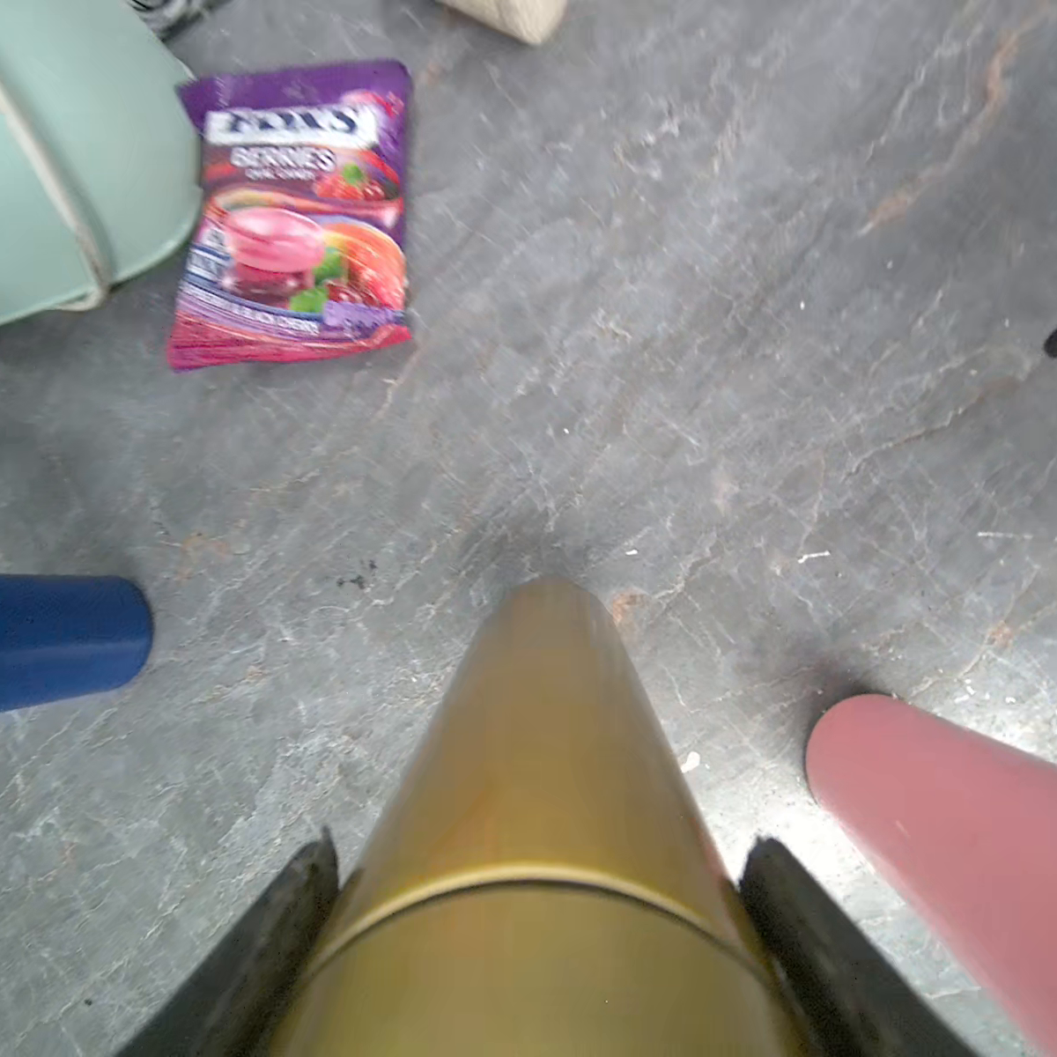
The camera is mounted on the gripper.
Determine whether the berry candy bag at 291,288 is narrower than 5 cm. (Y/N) N
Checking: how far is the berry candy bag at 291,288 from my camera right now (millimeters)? about 315 mm
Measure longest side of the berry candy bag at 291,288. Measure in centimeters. about 16.3 cm
